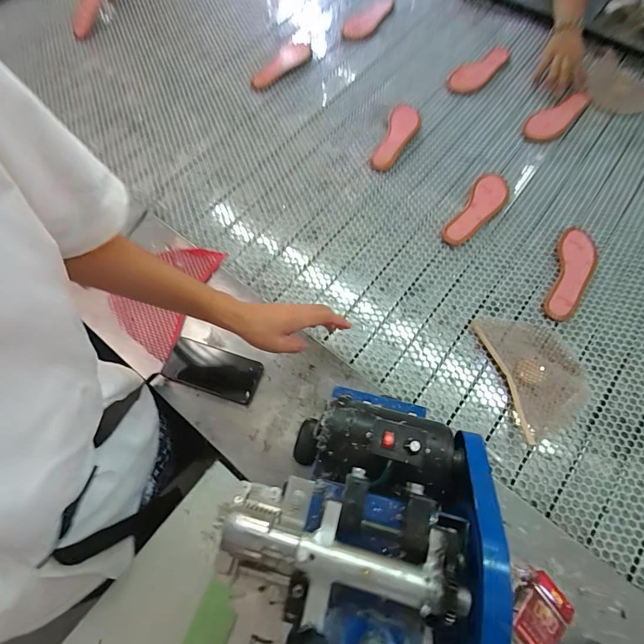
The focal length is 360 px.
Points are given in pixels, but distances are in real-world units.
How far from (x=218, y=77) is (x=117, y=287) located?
93.5 cm

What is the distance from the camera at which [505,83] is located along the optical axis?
3.306ft

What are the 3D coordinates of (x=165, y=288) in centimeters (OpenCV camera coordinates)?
(-18.6, -3.9, 42.5)

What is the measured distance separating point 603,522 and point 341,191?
0.772m

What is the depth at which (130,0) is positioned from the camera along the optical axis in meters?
1.205

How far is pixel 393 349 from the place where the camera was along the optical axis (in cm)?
67.0

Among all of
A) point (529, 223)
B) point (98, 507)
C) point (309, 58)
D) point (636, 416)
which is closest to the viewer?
point (98, 507)

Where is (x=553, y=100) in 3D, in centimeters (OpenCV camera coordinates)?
(59.0, -56.3, 91.3)

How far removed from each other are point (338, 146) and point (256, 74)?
1.043 ft

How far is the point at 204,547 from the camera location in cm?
53.6

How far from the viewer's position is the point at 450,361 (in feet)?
2.186

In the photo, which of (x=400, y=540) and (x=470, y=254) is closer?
(x=400, y=540)

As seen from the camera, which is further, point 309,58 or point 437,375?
point 309,58

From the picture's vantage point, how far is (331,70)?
3.180ft

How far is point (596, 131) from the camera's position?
89.3cm

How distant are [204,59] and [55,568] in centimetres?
127.0

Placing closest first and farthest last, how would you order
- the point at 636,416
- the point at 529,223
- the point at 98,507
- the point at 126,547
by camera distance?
the point at 98,507
the point at 126,547
the point at 636,416
the point at 529,223

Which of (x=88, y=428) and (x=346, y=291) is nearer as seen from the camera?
(x=88, y=428)

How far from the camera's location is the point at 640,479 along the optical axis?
1.900 feet

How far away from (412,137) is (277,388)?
0.687m

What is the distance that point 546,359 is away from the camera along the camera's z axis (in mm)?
652

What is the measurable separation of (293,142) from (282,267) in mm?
355

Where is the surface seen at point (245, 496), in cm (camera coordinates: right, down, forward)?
(-8.2, 18.7, 38.5)
